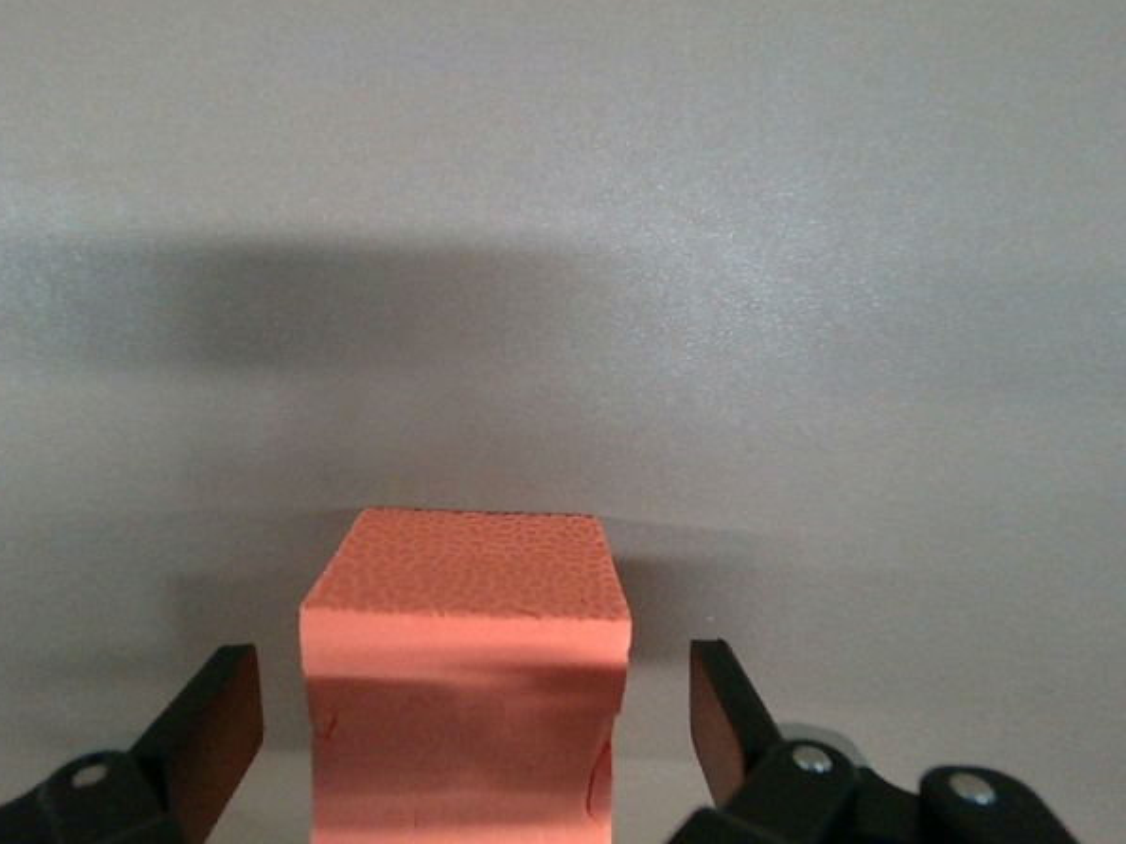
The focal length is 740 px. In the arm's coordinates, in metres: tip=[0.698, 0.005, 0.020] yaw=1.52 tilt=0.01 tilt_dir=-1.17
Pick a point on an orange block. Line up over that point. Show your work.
Orange block: at (468, 634)
Spot straight below the gripper: (476, 659)
Error right in the picture ≈ 0.001 m
Error up in the picture ≈ 0.021 m
Picture right, in the arm's axes = (cos(yaw), sin(yaw)) = (cos(1.52), sin(1.52)) = (0.051, 0.999)
Picture up, in the arm's axes = (-sin(yaw), cos(yaw)) = (-0.999, 0.051)
Move = error right × picture right + error up × picture up = 0.001 × (0.051, 0.999) + 0.021 × (-0.999, 0.051) = (-0.021, 0.002) m
Goal = tip + move = (0.698, 0.005) + (-0.021, 0.002) = (0.677, 0.007) m
Distance to move = √((-0.021)² + 0.002²) = 0.021 m
Lined up already (within 0.02 m)? 0.021 ≥ 0.02, so no
